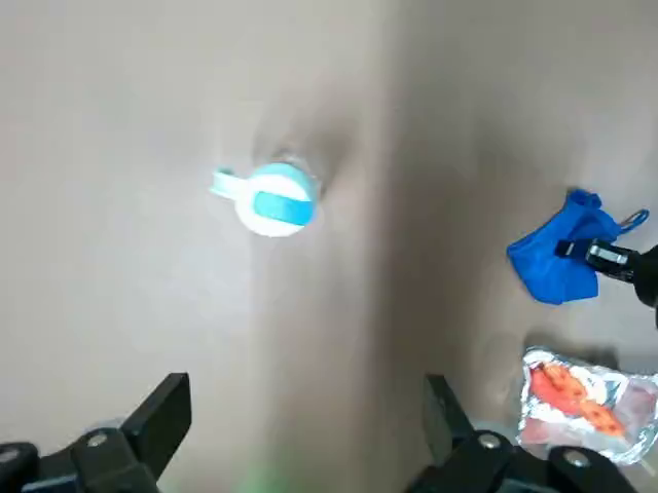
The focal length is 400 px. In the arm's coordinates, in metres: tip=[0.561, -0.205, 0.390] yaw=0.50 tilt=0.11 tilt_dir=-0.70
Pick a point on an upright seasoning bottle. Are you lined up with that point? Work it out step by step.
Upright seasoning bottle: pixel (280, 200)
Spot straight below the gripper: (317, 222)
Gap right in the picture: about -0.029 m
Gap up in the picture: about 0.050 m
Picture right, in the arm's axes = (cos(yaw), sin(yaw)) = (cos(0.50), sin(0.50)) = (0.878, 0.479)
Picture up, in the arm's axes = (-sin(yaw), cos(yaw)) = (-0.479, 0.878)
Move = gap right * picture right + gap up * picture up = -0.029 * (0.878, 0.479) + 0.050 * (-0.479, 0.878) = (-0.049, 0.030) m
New position = tip + move = (0.561, -0.205) + (-0.049, 0.030) = (0.512, -0.175) m
Length of the move = sqrt((-0.049)^2 + 0.030^2) = 0.057 m
Lined up (within 0.02 m)? 0.057 >= 0.02, so no
